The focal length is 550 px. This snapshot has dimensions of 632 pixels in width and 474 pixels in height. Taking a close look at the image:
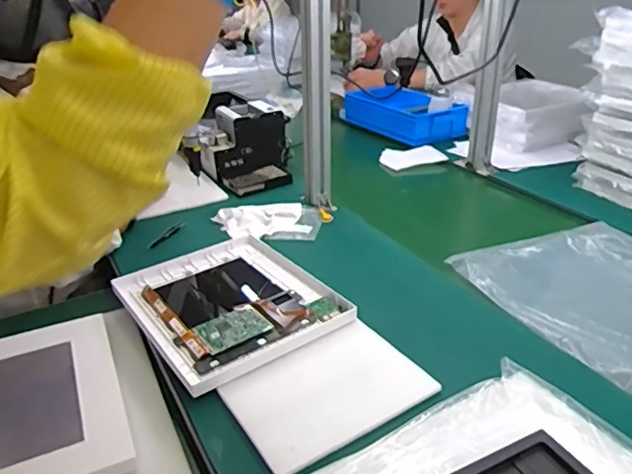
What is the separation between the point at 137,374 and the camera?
73.3 cm

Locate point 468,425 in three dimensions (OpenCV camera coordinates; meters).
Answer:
(0.165, 0.203, 0.594)

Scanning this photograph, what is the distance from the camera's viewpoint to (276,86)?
6.335ft

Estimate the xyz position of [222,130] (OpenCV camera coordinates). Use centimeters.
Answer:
(-21.8, -24.8, 128.5)

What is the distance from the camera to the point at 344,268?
0.939 metres

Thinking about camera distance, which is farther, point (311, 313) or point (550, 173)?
point (550, 173)

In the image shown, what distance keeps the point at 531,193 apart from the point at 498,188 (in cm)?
7.6

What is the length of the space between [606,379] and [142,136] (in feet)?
2.004

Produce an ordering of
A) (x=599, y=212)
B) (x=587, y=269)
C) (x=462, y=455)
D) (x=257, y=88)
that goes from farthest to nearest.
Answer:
(x=257, y=88) → (x=599, y=212) → (x=587, y=269) → (x=462, y=455)

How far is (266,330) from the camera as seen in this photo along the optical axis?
74.5cm

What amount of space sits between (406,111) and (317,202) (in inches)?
21.91

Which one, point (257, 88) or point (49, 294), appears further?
point (257, 88)

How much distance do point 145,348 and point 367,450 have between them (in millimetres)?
372

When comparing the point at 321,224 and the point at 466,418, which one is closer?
the point at 466,418

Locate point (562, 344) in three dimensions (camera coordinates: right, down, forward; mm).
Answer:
(322, 141, 718)

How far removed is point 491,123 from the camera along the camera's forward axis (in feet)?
4.168

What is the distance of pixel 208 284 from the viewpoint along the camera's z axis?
4.123 ft

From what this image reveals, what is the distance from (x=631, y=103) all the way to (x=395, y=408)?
769 mm

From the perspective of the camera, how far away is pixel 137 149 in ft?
1.128

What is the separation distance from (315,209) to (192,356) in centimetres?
47.7

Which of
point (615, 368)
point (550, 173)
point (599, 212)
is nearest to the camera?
point (615, 368)

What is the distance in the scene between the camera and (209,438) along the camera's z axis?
2.011ft

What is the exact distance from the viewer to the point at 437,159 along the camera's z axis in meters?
1.413
